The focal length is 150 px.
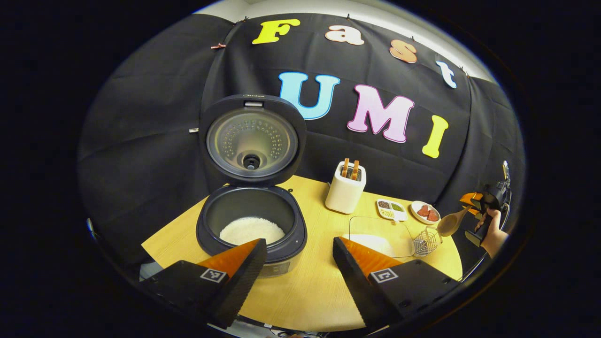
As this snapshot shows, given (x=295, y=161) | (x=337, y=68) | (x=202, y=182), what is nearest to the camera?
(x=295, y=161)

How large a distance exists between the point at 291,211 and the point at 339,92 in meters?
0.69

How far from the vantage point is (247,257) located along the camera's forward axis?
99 millimetres

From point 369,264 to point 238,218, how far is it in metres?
0.37

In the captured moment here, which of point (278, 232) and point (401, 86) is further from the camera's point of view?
point (401, 86)

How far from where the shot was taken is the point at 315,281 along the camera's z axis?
0.903ft

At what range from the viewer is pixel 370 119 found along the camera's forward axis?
67.5 cm

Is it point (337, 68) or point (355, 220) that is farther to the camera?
point (337, 68)

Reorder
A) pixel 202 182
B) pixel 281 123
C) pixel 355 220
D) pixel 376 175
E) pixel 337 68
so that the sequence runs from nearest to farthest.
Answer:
pixel 281 123
pixel 355 220
pixel 337 68
pixel 376 175
pixel 202 182

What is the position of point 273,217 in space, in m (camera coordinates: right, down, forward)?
(-0.076, 0.142, 0.390)

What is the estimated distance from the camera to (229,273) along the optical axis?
70 mm

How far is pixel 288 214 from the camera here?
34.3cm

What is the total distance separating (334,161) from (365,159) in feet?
0.57

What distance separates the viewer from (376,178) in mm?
784

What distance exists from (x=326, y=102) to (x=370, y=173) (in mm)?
505

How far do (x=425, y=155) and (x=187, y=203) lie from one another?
5.036 ft

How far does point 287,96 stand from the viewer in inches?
28.17

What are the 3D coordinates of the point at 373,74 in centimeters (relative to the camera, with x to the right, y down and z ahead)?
(38.8, -58.3, 56.2)

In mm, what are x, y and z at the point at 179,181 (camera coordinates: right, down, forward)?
(-733, 67, 691)

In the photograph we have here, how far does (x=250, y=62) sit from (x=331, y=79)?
0.52m

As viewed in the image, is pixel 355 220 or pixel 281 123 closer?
pixel 281 123

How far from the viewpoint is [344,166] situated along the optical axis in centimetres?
55.1

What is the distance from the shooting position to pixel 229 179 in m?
0.35
